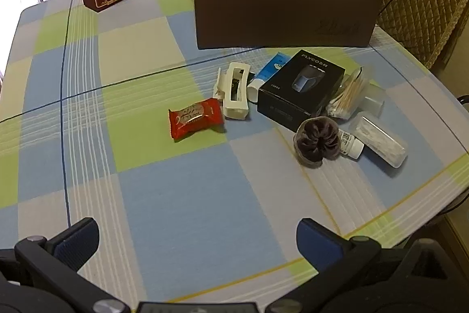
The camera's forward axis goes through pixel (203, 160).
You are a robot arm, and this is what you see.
Where in 3D space is the red candy wrapper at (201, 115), relative to the camera? Use the camera axes x right, y up, z backward and give the answer in cm.
(-0.2, 4.0, -36.9)

